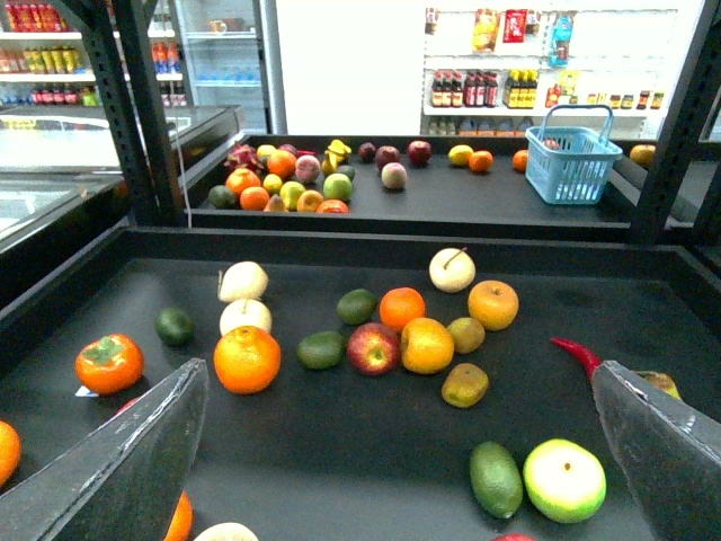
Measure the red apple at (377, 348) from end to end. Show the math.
True size: about 7.9 cm
Opposite edges: (347, 348), (400, 348)
Apparent size = 400 - 347 = 53 px
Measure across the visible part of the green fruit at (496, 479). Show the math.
True size: about 5.5 cm
Opposite edges: (472, 485), (520, 475)
Apparent size = sqrt((520 - 472)^2 + (485 - 475)^2) = 49 px
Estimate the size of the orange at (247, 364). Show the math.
True size: about 9.5 cm
Opposite edges: (247, 326), (247, 393)
Apparent size = 393 - 326 = 67 px
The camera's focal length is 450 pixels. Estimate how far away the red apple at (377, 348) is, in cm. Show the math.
Depth = focal length * true size / apparent size = 450 * 7.9 / 53 = 67.1 cm
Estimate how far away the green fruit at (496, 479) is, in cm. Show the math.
Depth = focal length * true size / apparent size = 450 * 5.5 / 49 = 50.5 cm
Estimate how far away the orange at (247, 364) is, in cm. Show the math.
Depth = focal length * true size / apparent size = 450 * 9.5 / 67 = 63.8 cm
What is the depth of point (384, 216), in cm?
105.5
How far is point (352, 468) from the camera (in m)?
0.557
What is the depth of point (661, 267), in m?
0.920
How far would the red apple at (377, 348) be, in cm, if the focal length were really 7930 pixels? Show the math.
Depth = focal length * true size / apparent size = 7930 * 7.9 / 53 = 1182.0 cm
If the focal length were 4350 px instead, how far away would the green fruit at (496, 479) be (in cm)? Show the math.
Depth = focal length * true size / apparent size = 4350 * 5.5 / 49 = 488.3 cm
